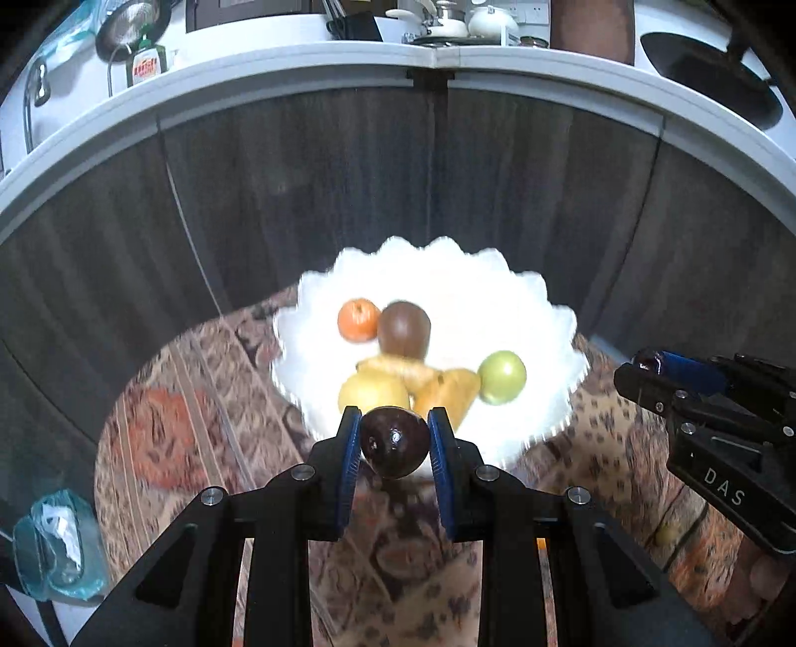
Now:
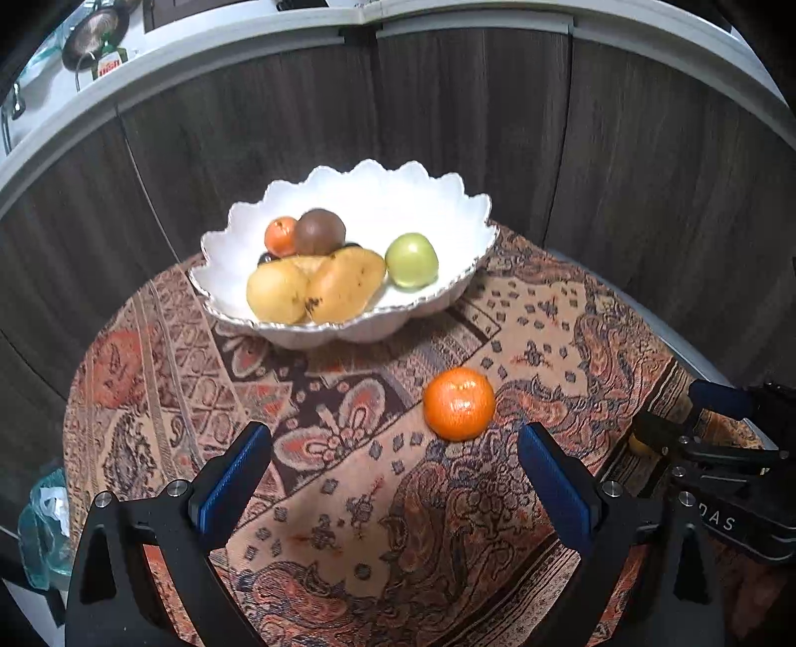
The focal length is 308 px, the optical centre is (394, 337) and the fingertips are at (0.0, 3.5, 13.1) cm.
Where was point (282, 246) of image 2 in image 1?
[359, 332]
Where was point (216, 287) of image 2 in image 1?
[297, 384]
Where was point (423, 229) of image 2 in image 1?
[510, 338]
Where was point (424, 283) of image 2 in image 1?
[511, 397]
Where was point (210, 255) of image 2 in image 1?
[284, 340]
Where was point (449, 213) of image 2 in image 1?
[532, 320]
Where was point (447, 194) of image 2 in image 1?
[530, 297]
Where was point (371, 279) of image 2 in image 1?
[470, 399]
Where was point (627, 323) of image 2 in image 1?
[664, 432]
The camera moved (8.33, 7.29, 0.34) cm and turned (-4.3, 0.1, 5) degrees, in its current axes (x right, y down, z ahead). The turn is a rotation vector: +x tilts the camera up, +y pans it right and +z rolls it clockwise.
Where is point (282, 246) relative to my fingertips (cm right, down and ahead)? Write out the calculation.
In image 1: (359, 332)
Lens distortion: too large to triangulate
Depth ≈ 30.4 cm
Right of the camera ≈ -12.1 cm
Down from the camera ≈ -9.7 cm
From the fingertips = (right, down, depth) - fingertips = (-12.1, -9.7, 30.4) - (0.0, 3.5, 13.1) = (-12.1, -13.2, 17.3) cm
Would closing now pinch that exact spot? no
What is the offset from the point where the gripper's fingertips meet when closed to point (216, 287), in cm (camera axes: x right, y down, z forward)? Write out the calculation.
In image 1: (297, 384)
Lens distortion: too large to triangulate
Depth ≈ 23.4 cm
Right of the camera ≈ -15.6 cm
Down from the camera ≈ -4.3 cm
From the fingertips = (right, down, depth) - fingertips = (-15.6, -4.3, 23.4) - (0.0, 3.5, 13.1) = (-15.6, -7.8, 10.3) cm
Would closing now pinch that exact spot? no
